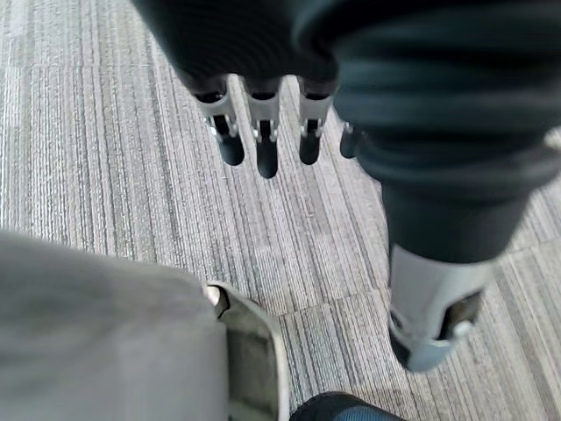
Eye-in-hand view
Estimate the camera's range to the point at (166,393). Use a full sentence.
The depth at the point at (166,393) is 14.9cm.
From the camera's viewpoint, is the point at (531,348) closer in than the point at (151,326)? Write 1 for yes and 0 for no.
0
Tell me if the point at (266,126) is nearer to the camera than 30cm. Write 1 for yes and 0 for no.
1
How far is the point at (402,401) from where the picture was taken? Use a full sentence.
Measured from the camera, the point at (402,401) is 39.1cm away.
depth of the point at (314,254)
Use a full sentence.
The camera is separated from the point at (314,254) by 41.8cm.
what is distance of the point at (372,324) to the camera
Use a full sentence.
Along the camera's viewing axis, the point at (372,324) is 41.2cm out.
The point at (151,326) to the point at (402,401), how far? Use a full sentence.
distance from the point at (151,326) to the point at (402,401) is roughly 39.8cm
